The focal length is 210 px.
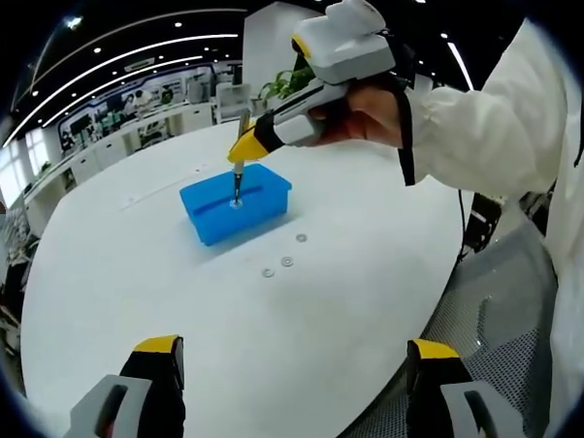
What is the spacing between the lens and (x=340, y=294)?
0.237 metres

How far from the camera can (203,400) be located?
12.8 centimetres

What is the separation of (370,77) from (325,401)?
30.3cm

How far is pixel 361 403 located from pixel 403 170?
24.4 cm

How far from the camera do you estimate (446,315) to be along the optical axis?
20.5 centimetres

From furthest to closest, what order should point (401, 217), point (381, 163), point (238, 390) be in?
point (381, 163), point (401, 217), point (238, 390)

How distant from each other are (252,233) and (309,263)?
4.14 inches

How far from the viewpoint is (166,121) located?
3.130 meters

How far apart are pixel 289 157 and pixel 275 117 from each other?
0.415 metres

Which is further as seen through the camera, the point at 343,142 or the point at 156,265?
the point at 343,142

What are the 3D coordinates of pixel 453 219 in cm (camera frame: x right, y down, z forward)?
(38.5, -1.0, 37.9)

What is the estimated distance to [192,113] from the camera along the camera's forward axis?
206.0 centimetres

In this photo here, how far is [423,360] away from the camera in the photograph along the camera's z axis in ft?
0.200

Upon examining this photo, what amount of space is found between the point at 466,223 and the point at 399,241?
0.256 meters

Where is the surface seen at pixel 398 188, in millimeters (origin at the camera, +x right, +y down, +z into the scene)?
(265, -82, 463)

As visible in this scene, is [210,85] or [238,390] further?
[210,85]

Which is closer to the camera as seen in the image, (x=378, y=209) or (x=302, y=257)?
(x=302, y=257)

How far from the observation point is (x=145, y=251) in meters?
0.280

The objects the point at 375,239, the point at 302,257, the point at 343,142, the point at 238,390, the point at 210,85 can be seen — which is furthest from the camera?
the point at 210,85

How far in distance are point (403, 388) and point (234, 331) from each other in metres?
0.201

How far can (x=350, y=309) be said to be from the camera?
8.66 inches

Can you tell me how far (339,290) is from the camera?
242 mm

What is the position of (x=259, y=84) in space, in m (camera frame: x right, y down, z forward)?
(-0.484, -2.001, 2.536)
